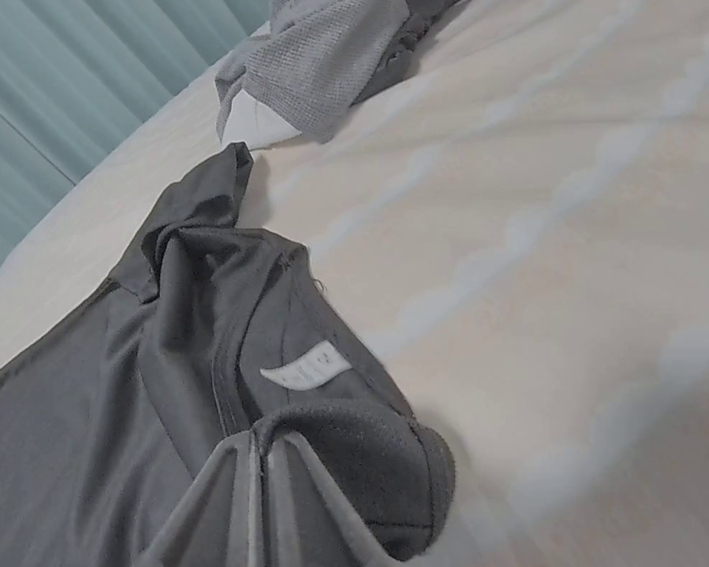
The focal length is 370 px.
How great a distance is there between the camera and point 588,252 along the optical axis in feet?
0.441

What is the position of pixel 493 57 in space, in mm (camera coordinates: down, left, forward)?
(-150, -104, 232)

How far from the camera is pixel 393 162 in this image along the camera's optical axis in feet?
0.715

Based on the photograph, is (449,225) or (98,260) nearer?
(449,225)

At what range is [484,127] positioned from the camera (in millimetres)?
199

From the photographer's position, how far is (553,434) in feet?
0.351

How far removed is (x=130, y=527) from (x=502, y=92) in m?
0.305

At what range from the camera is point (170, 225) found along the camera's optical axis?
8.39 inches

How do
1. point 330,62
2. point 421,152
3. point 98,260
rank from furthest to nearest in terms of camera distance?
point 98,260, point 330,62, point 421,152

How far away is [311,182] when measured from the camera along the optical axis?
0.804ft

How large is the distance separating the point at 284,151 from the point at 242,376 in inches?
7.53

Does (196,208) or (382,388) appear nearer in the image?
(382,388)

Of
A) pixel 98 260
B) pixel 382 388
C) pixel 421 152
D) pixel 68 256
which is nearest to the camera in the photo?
pixel 382 388

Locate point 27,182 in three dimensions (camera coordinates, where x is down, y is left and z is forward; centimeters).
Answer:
(-42.4, 140.3, 116.5)

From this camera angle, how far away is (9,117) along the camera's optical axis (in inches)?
38.44

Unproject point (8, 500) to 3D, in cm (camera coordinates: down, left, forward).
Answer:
(17.3, 23.6, 17.5)

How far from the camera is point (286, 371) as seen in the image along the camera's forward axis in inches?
6.20

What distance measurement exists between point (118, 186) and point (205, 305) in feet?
1.712

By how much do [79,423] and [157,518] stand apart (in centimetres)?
11.4

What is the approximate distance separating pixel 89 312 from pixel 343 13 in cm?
33.5

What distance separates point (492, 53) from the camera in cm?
23.6

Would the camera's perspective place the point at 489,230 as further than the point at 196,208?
No

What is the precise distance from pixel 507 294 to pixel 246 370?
11.6 centimetres
